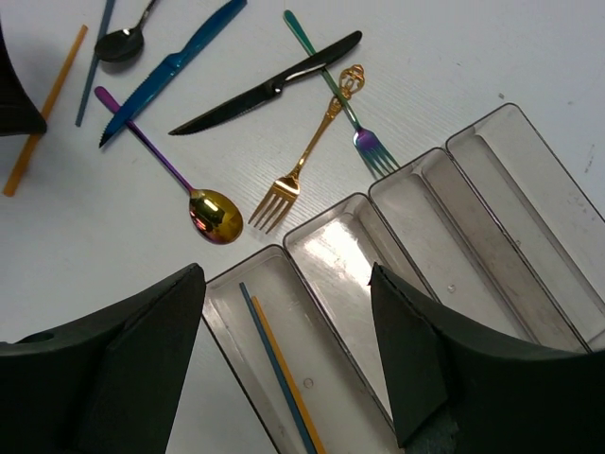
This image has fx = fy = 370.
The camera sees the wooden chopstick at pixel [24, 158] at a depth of 0.350 m.
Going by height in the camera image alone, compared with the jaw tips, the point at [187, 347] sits lower.
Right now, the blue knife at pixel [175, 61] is 0.313 m from the gripper tips.
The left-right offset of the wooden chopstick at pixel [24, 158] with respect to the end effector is 0.262 m left.
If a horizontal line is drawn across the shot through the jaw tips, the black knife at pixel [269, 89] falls above it.
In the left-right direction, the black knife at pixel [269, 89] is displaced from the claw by 0.028 m left.
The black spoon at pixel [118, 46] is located 0.335 m from the end effector's fingertips.
